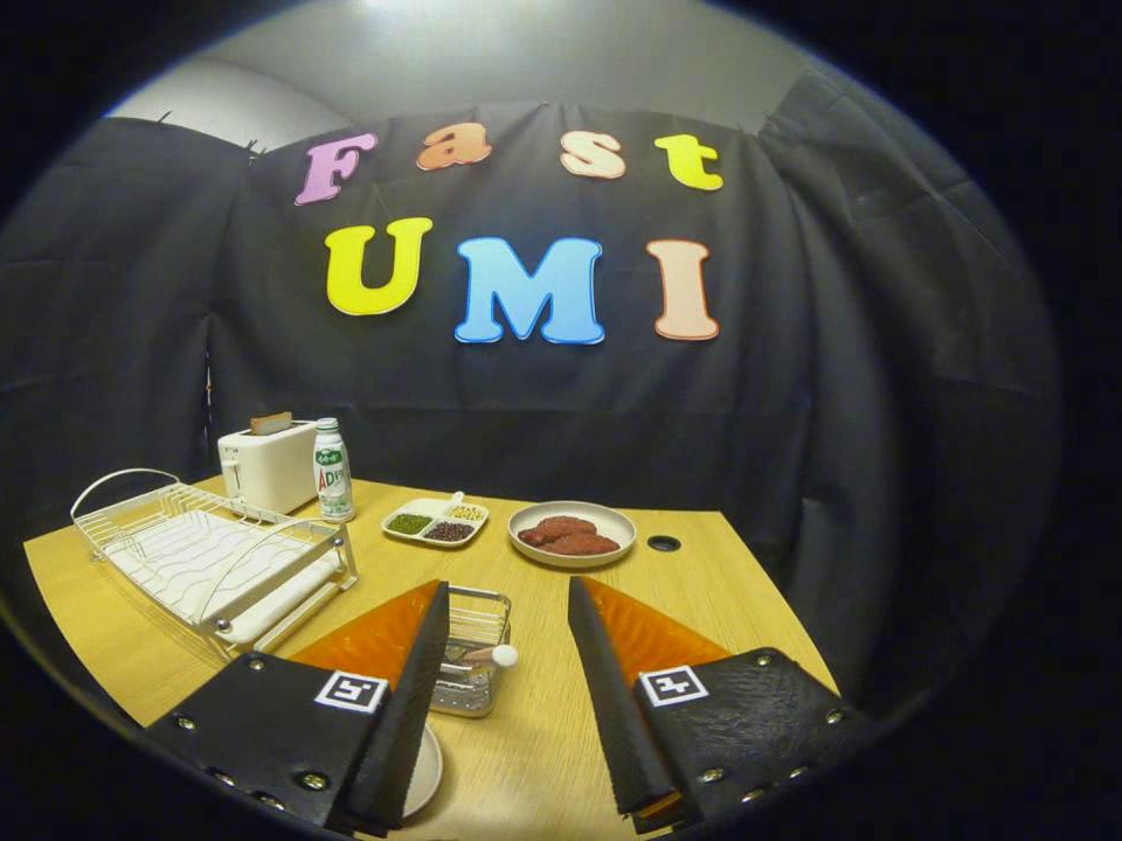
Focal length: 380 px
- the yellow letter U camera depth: 87.6 cm
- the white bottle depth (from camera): 58.4 cm
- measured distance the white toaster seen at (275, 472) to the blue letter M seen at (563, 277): 77.2 cm
